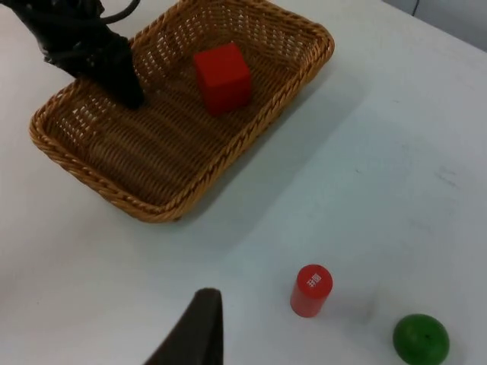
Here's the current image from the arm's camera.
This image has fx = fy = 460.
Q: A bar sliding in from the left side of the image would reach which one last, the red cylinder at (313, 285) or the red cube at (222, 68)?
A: The red cylinder.
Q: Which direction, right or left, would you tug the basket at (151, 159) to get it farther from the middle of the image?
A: Left.
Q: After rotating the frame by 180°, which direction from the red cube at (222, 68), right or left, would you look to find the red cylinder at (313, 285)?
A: Left.
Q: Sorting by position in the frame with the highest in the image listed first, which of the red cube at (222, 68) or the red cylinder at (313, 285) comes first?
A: The red cube.
